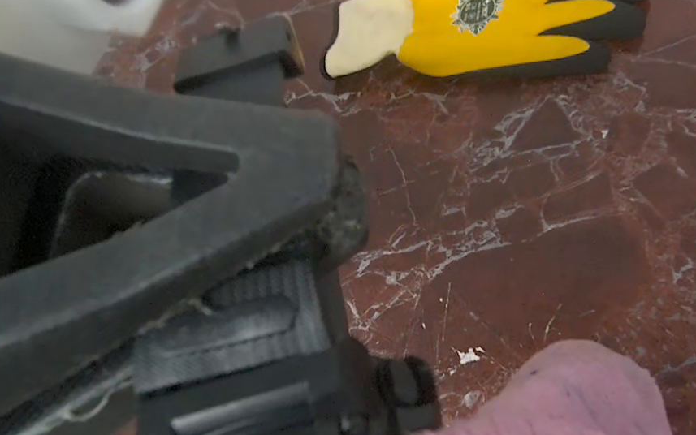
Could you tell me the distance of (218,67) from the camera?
11.4 centimetres

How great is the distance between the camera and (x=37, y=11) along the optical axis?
14.3 centimetres

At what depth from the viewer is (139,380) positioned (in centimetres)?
8.4

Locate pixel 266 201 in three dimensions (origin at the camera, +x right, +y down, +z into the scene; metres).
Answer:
(-0.012, -0.002, 0.081)

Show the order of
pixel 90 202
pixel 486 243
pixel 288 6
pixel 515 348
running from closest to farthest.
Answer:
pixel 90 202
pixel 515 348
pixel 486 243
pixel 288 6

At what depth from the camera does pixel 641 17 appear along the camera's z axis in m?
0.367

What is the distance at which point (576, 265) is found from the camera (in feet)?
1.055

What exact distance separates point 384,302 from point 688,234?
7.35 inches

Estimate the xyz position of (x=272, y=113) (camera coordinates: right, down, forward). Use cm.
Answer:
(-1.2, -1.6, 9.0)

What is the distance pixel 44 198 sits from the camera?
0.109 m

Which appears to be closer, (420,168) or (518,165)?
(518,165)

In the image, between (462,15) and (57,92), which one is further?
(462,15)

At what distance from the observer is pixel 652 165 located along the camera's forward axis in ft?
1.088

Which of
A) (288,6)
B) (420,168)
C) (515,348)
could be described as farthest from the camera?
(288,6)

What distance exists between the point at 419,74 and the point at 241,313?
1.227 feet

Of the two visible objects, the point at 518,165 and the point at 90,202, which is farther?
the point at 518,165

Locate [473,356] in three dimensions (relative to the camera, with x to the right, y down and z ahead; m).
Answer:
(0.075, 0.077, 0.319)

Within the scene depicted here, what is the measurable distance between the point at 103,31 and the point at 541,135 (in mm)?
294

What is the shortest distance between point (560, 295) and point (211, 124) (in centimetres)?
27.6

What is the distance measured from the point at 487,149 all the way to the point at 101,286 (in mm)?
333

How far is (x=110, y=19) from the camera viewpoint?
5.94 inches

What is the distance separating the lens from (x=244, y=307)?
8.4 cm

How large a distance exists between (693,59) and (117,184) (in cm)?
38.0
